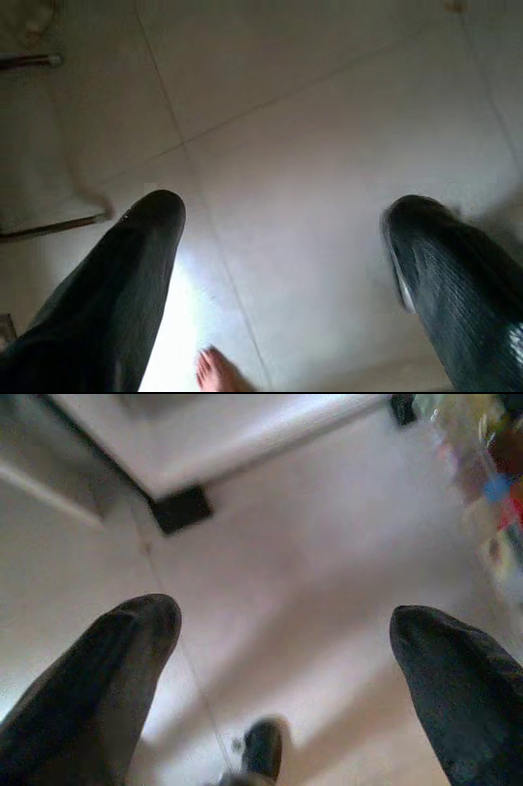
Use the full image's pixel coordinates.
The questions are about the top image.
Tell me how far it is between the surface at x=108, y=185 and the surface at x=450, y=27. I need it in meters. about 0.770 m
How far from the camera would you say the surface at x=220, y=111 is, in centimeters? about 74.8 cm
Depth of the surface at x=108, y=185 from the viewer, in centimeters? about 79.6 cm
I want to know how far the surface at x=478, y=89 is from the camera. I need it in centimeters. about 55.9 cm
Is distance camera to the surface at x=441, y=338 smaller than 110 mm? yes
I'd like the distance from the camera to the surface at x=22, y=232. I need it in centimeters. about 86.6 cm
